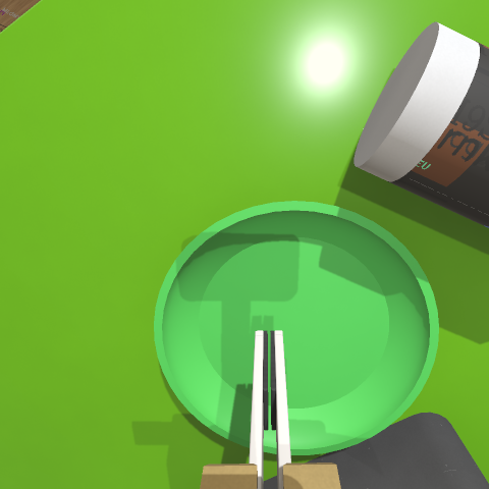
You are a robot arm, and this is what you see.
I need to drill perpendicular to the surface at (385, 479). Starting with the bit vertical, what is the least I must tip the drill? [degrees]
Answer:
90 deg
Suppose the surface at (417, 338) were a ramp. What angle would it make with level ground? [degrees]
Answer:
43 deg
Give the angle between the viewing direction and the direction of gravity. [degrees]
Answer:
16 deg
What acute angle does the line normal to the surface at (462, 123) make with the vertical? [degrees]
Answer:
8 deg
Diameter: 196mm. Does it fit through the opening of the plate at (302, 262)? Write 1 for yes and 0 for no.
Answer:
0
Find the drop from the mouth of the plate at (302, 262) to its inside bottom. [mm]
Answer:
14mm
